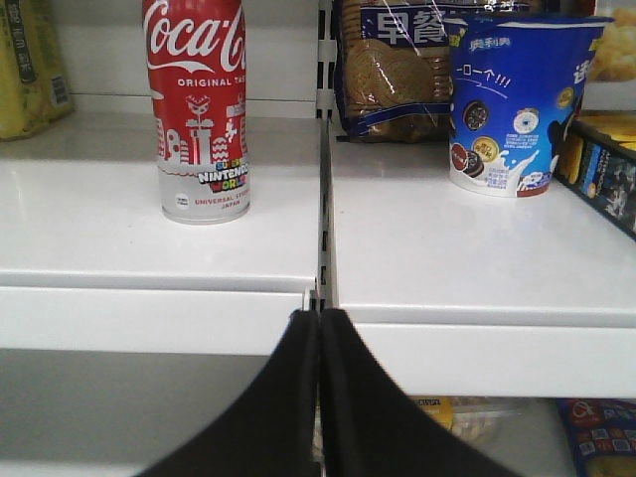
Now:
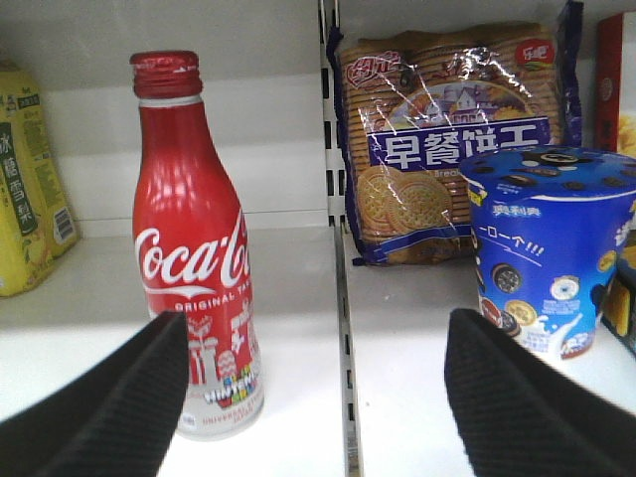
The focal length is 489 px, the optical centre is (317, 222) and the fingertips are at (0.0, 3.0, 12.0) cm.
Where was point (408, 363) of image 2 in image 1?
[382, 194]
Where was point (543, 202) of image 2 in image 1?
[513, 29]
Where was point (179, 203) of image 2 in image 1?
out of view
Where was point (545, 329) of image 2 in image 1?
[505, 164]
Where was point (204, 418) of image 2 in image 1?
[196, 199]
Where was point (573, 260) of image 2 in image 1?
[536, 92]
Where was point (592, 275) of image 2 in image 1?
[551, 110]
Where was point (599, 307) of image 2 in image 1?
[555, 149]
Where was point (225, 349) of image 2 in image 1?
[219, 135]
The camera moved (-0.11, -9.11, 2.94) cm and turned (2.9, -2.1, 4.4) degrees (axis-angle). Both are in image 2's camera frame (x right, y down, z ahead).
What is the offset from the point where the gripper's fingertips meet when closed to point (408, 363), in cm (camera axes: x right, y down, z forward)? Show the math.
In image 1: (382, 194)
Lens distortion: small
Corrected for the turn = (382, 194) rotated by (-2.9, 2.1, -4.4) degrees = (399, 213)
Shift in y = 213 - 363 = -150 px
Pixels from centre = 213 - 222 = -9 px
Depth = (focal length · move down - pixels from centre · move ahead) / shift = (489 · (-9.11) - (-9) · 2.94) / (-150) = (-4454.79 - (-26.46)) / (-150) = -4428.33 / (-150) = 29.5 cm
Right of the camera = (x - centre x) · depth / focal length = (408 - 317) · 29.5 / 489 = 5.5 cm
Down from the camera = (y - centre y) · depth / focal length = (363 - 222) · 29.5 / 489 = 8.5 cm
From the fingertips = (right, down, depth) - fingertips = (5.5, 8.5, 29.5) - (0.0, 3.0, 12.0) = (5.5, 5.5, 17.5) cm
If I closed now, would that point be between the fingertips? no
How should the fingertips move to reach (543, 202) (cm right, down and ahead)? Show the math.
In image 1: (513, 29)
Lens distortion: small
Corrected for the turn = (513, 29) rotated by (-2.9, 2.1, -4.4) degrees = (516, 39)
Shift in y = 39 - 202 = -163 px
Pixels from centre = 39 - 222 = -183 px
Depth = (focal length · move down - pixels from centre · move ahead) / shift = (489 · (-9.11) - (-183) · 2.94) / (-163) = (-4454.79 - (-538.02)) / (-163) = -3916.77 / (-163) = 24.0 cm
Right of the camera = (x - centre x) · depth / focal length = (543 - 317) · 24.0 / 489 = 11.1 cm
Down from the camera = (y - centre y) · depth / focal length = (202 - 222) · 24.0 / 489 = -1.0 cm
From the fingertips = (right, down, depth) - fingertips = (11.1, -1.0, 24.0) - (0.0, 3.0, 12.0) = (11.1, -4.0, 12.0) cm
If I closed now, would that point be between the fingertips? no
